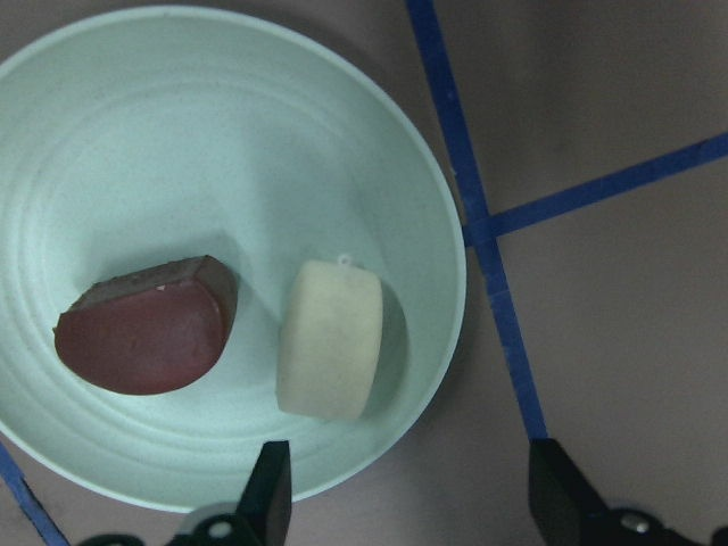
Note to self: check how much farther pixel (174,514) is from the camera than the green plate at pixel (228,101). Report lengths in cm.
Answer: 6.2 cm.
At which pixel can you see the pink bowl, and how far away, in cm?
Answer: Not in frame.
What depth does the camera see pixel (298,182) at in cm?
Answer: 20.9 cm.
